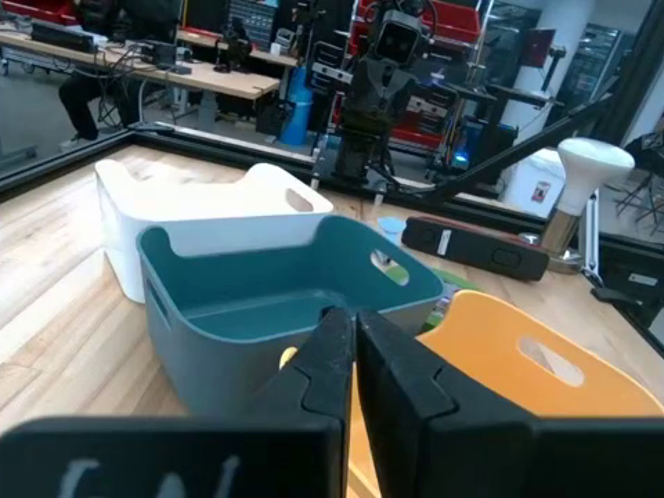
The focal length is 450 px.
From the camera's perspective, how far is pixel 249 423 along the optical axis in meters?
0.035

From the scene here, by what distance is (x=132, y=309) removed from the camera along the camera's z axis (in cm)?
35.7

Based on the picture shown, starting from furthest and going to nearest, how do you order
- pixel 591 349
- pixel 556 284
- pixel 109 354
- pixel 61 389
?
pixel 556 284
pixel 591 349
pixel 109 354
pixel 61 389

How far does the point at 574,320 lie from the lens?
1.722ft

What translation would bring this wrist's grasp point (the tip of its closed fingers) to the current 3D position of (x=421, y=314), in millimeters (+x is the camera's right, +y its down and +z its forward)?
(56, 26, 204)

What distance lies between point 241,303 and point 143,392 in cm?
11.9

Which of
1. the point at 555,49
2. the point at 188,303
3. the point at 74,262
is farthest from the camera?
the point at 555,49

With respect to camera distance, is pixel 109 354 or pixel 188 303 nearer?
pixel 109 354

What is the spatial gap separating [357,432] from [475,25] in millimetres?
5060

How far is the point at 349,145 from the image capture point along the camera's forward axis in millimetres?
722

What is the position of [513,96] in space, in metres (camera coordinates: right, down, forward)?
(1.489, -1.254, 3.727)

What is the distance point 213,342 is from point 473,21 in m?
5.103

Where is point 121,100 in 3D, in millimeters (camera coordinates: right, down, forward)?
(-1097, -772, 2279)

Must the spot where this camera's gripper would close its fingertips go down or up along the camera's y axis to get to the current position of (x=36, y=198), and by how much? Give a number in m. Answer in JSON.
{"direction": "up", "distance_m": 0.077}

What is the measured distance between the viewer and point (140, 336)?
329mm

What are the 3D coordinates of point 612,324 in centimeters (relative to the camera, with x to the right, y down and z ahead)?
(33.1, 8.9, 53.8)

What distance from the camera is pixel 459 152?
463.9cm

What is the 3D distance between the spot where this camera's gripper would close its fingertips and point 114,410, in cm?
22.4

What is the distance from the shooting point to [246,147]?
81.5 centimetres

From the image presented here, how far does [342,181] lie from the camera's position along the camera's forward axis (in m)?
0.742

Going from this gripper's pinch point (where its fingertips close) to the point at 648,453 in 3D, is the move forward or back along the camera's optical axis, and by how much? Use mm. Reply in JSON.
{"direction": "back", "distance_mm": 74}

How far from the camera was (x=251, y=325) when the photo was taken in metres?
0.370

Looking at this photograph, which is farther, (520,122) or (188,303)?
(520,122)

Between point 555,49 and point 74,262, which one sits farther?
point 555,49

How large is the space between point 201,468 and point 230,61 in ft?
9.099

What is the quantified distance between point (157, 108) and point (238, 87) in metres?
1.530

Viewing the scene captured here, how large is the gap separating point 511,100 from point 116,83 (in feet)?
10.160
